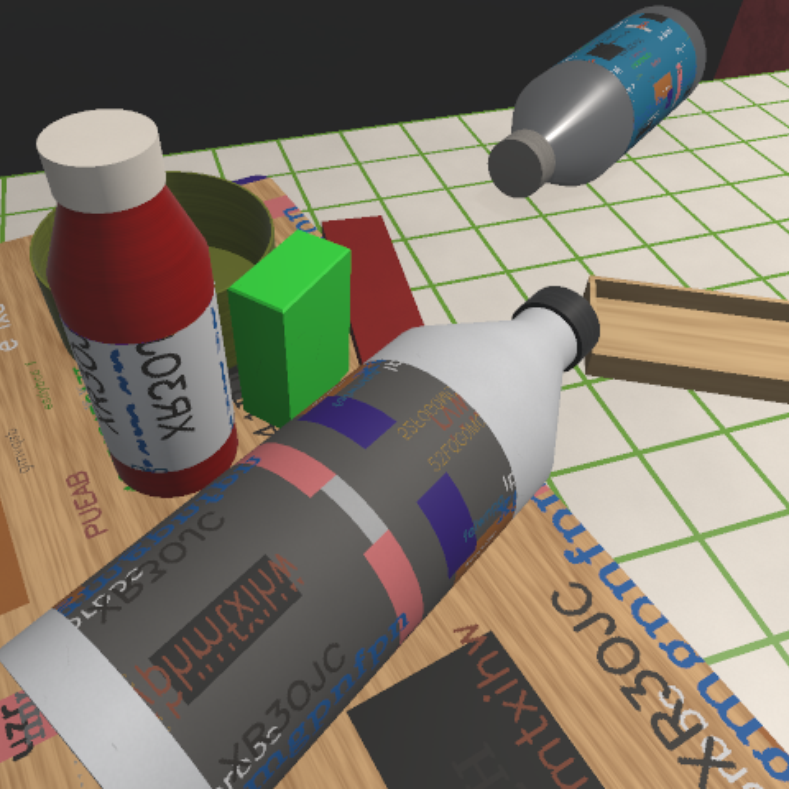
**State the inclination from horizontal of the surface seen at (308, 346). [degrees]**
90 degrees

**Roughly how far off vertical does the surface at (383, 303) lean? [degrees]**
90 degrees

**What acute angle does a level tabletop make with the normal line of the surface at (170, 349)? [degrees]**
0 degrees

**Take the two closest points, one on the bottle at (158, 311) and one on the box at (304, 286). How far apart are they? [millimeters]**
6 mm

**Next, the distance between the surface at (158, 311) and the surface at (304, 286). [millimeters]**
58 mm

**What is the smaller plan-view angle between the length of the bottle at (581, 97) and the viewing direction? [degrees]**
33 degrees

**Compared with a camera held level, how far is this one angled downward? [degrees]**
47 degrees

